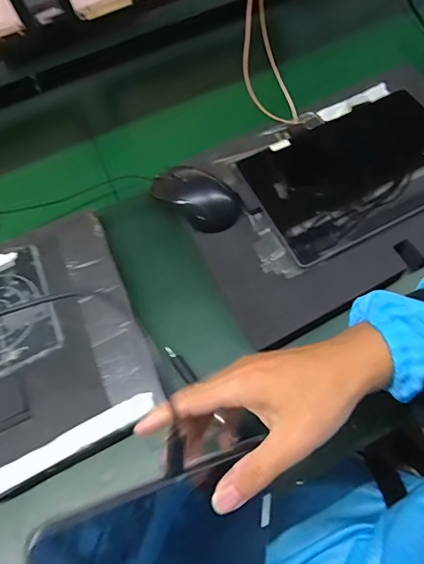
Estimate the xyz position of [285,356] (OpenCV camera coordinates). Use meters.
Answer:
(0.054, 0.054, 0.310)

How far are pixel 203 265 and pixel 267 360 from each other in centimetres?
19.3

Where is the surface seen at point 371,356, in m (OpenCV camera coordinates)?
(0.114, 0.053, 0.295)

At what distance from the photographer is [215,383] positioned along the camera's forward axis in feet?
1.01

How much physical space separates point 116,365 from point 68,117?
493mm

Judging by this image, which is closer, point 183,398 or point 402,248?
point 183,398

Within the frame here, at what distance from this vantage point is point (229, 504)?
0.893 ft

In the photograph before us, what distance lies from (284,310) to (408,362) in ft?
0.56

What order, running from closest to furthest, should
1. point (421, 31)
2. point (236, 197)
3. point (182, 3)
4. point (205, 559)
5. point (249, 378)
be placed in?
1. point (249, 378)
2. point (205, 559)
3. point (236, 197)
4. point (421, 31)
5. point (182, 3)

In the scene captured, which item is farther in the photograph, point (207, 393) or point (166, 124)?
point (166, 124)

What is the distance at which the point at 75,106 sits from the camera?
2.399 ft

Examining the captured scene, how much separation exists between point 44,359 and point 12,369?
0.03 m

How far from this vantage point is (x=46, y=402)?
43.1 centimetres

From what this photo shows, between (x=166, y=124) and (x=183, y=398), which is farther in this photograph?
(x=166, y=124)

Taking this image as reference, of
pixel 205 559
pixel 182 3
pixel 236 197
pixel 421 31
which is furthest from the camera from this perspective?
pixel 182 3

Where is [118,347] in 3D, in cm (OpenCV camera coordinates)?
(-9.2, 6.6, 44.6)

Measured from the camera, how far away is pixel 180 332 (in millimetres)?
468

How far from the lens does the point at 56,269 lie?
1.619 ft

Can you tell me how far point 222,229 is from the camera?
48.4 cm

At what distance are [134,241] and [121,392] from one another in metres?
0.19

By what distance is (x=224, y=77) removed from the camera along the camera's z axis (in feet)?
2.11

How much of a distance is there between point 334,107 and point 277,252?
0.24 meters

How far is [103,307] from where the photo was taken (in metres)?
0.47
